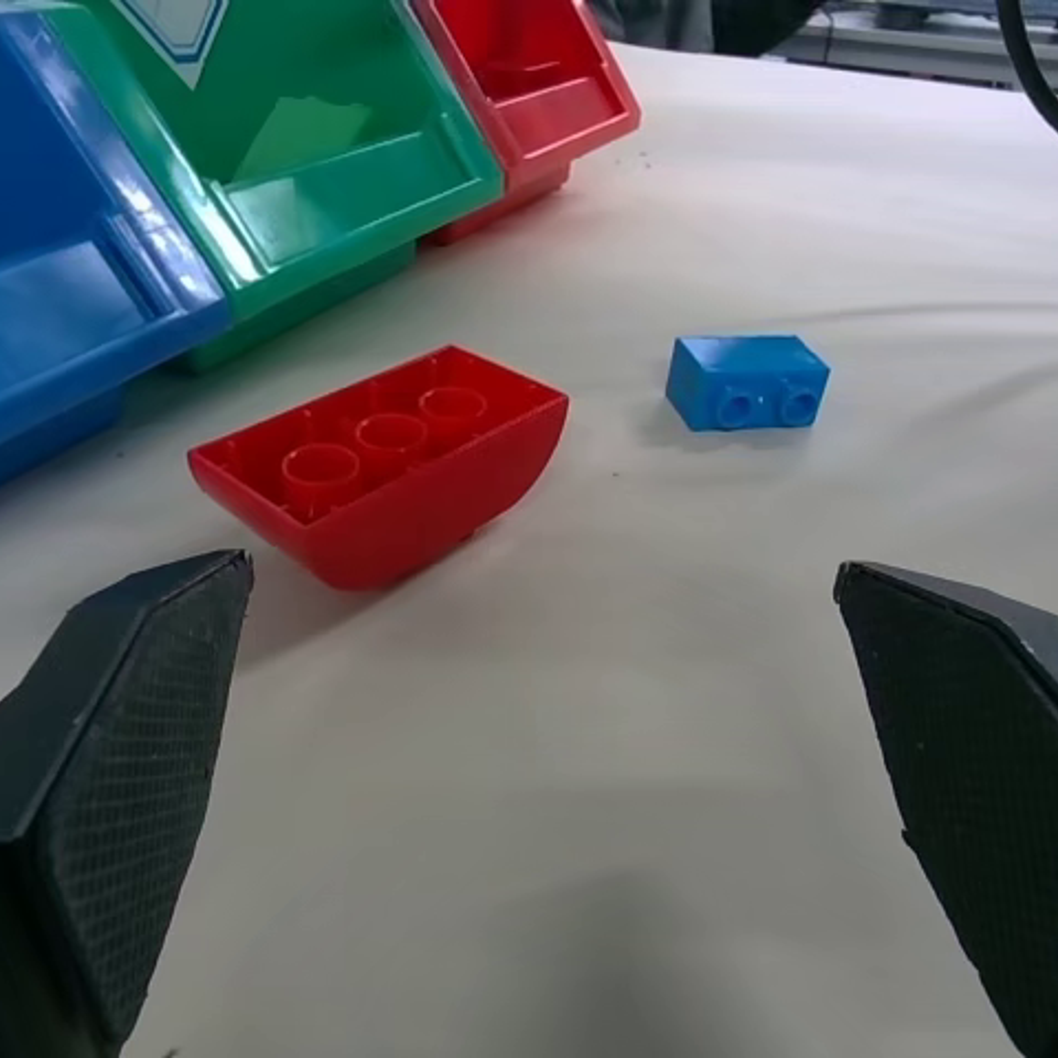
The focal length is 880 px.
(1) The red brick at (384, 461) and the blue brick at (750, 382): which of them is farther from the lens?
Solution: blue brick
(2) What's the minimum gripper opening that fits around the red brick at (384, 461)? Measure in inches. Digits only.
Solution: 1.5
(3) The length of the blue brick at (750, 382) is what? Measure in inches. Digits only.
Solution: 1.5
